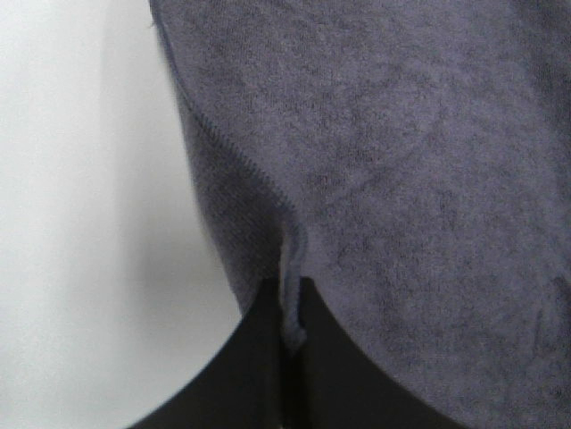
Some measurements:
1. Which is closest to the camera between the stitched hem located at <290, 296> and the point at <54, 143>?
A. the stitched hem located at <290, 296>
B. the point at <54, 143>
A.
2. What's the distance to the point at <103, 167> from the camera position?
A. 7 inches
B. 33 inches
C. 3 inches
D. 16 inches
A.
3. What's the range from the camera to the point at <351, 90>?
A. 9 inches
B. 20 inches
A.
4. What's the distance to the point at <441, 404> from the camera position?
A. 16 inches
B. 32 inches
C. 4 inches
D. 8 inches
D.
